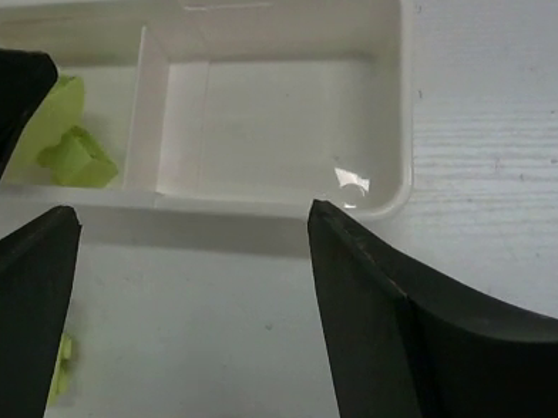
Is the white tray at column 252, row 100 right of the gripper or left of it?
Right
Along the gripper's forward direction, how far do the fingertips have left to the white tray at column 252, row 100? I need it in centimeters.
11.8 centimeters
